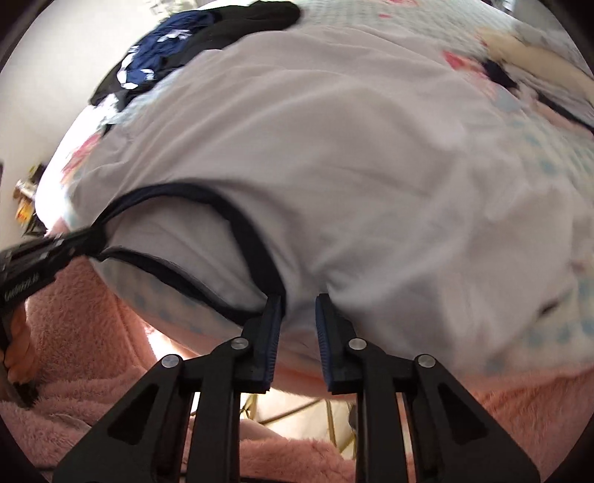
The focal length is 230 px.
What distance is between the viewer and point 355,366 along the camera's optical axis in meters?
0.07

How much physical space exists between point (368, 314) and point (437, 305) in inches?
1.41

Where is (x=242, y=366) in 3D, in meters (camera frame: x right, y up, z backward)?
(-0.018, -0.043, -0.070)

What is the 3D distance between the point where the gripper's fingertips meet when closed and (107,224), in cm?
17.8

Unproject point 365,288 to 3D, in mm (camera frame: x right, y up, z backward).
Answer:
(35, -23, -107)

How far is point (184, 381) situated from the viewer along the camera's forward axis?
0.204 feet

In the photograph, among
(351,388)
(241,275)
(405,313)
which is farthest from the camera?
(241,275)

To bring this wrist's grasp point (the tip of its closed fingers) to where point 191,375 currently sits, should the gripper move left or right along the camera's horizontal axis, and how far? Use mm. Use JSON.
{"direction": "left", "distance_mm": 37}

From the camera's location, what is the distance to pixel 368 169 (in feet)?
0.39

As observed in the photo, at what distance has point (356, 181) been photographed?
0.389ft

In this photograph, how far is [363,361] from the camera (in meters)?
0.07

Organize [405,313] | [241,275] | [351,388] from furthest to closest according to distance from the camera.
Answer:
[241,275], [405,313], [351,388]

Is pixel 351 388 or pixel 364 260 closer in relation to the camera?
pixel 351 388

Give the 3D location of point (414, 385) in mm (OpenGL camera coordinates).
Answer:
(42, -51, -61)

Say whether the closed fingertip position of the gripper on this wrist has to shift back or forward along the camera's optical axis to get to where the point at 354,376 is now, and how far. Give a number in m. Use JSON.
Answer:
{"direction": "back", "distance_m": 0.063}

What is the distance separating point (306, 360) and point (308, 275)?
4.8 centimetres

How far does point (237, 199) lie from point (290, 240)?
1.59 inches

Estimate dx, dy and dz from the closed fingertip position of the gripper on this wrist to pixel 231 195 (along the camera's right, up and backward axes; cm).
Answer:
(-3.9, 6.4, 0.0)

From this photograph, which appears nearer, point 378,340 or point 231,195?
point 378,340

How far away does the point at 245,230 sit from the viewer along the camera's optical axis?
0.409 feet

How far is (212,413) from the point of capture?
0.05 meters

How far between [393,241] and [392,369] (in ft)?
0.21

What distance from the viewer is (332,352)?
0.253ft

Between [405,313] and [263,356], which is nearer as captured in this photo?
[263,356]

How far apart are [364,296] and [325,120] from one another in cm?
10.5

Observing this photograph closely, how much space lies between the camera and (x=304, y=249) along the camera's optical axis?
11.9cm

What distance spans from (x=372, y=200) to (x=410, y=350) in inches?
3.24
